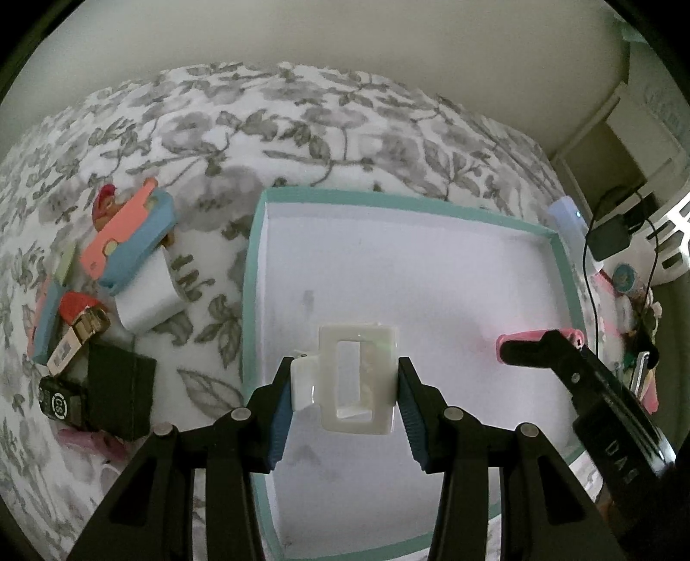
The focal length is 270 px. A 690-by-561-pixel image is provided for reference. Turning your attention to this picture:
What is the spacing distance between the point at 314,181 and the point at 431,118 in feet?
0.701

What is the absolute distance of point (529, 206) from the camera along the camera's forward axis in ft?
0.849

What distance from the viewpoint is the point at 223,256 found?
6.49 inches

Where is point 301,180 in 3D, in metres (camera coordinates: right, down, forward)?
(-0.033, -0.090, 0.190)

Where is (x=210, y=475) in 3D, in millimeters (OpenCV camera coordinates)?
(-35, 46, 51)

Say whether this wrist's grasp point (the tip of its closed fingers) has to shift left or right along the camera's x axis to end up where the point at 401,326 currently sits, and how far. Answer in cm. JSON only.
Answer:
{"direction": "right", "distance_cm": 3.8}

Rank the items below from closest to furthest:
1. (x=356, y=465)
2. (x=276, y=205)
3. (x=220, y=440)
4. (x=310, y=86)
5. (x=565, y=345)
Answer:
(x=220, y=440) → (x=565, y=345) → (x=356, y=465) → (x=276, y=205) → (x=310, y=86)

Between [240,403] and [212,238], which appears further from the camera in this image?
[212,238]

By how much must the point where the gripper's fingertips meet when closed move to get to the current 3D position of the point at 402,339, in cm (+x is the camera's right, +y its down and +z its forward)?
(3.8, -0.7, 3.8)

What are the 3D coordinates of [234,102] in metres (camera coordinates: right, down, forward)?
(-0.122, -0.216, 0.218)

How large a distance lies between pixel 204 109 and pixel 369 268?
25.5 cm

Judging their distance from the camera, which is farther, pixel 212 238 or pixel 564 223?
pixel 564 223

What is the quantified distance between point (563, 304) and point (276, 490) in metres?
0.303

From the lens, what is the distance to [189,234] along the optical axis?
0.164 metres

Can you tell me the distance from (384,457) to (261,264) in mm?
143

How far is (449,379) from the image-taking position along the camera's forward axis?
166mm

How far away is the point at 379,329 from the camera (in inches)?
4.59

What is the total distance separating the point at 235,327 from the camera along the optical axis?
153 mm

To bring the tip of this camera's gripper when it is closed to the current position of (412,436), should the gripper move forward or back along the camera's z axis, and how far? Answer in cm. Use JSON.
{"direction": "back", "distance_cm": 4.7}

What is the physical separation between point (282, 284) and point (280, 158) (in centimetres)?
10.7

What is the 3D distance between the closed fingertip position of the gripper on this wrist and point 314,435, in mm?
50

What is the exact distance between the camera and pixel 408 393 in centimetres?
9.8

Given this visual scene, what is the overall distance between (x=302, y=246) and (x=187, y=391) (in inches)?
4.75

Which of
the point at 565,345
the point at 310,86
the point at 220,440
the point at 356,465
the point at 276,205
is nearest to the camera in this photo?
the point at 220,440

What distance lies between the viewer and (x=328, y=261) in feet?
0.577

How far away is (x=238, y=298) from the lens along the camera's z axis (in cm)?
15.9

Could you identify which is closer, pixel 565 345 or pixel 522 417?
pixel 565 345
